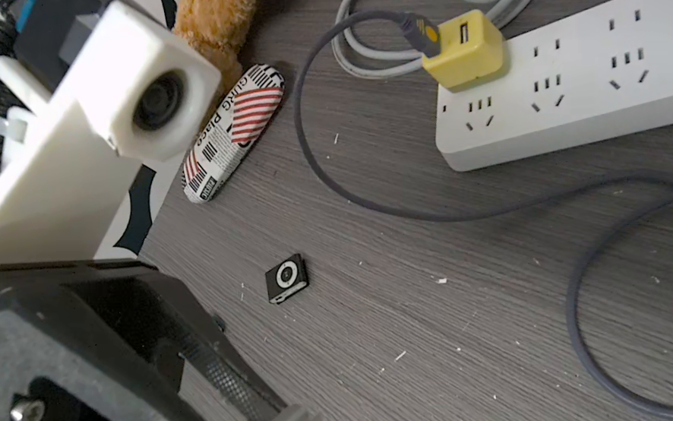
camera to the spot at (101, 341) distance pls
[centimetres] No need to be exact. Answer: around 12 cm
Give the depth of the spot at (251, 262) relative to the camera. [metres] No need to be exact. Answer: around 0.49 m
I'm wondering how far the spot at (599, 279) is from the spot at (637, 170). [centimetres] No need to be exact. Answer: around 6 cm
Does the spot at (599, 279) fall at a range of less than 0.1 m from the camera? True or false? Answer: false
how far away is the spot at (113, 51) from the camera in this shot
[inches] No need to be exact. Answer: around 5 in
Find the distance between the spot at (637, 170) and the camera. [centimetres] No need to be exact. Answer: around 32 cm
